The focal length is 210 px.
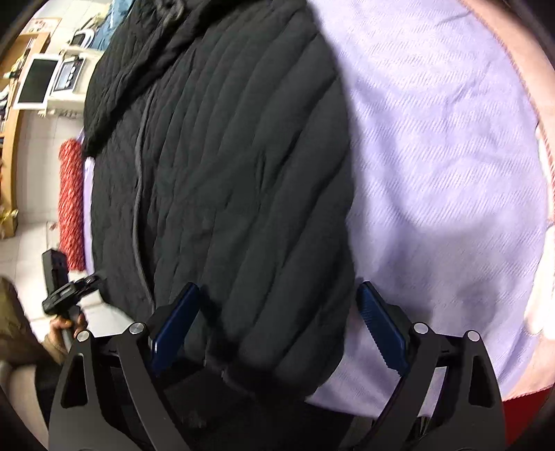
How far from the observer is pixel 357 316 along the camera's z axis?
109 mm

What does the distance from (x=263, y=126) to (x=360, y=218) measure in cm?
7.4

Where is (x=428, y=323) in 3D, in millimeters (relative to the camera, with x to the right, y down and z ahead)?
(79, 50, 84)

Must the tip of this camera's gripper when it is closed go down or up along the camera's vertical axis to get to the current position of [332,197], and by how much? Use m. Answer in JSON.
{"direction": "up", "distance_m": 0.051}

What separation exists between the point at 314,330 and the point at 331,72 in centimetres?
14.6

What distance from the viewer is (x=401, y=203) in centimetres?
8.9

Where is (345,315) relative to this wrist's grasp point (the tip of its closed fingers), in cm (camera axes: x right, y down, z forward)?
(3.7, 1.3, -2.1)

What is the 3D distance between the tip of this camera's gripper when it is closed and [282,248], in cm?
3.0

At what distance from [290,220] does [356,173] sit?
4.1 centimetres

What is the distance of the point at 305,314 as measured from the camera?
0.353 ft

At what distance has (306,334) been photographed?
110mm

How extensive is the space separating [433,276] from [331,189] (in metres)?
0.069

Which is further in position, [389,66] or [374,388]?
[374,388]

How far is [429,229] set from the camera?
8.1 centimetres

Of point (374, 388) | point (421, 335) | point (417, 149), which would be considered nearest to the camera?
point (421, 335)

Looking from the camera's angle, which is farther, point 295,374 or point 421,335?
point 295,374

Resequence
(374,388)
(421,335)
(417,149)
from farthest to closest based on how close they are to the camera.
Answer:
(374,388) > (417,149) > (421,335)

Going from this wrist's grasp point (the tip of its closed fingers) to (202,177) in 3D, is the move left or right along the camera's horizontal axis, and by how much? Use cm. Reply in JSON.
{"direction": "left", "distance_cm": 5.4}

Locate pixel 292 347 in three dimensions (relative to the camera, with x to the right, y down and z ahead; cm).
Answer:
(0.9, 7.0, 11.2)

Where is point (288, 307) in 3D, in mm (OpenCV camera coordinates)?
(6, 42, 108)

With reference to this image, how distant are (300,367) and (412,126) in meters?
0.147

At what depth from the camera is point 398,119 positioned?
0.083m

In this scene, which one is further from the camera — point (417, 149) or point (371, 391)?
point (371, 391)

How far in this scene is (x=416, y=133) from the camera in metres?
0.079

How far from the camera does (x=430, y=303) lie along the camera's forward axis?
0.273 ft

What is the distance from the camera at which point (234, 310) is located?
127 millimetres
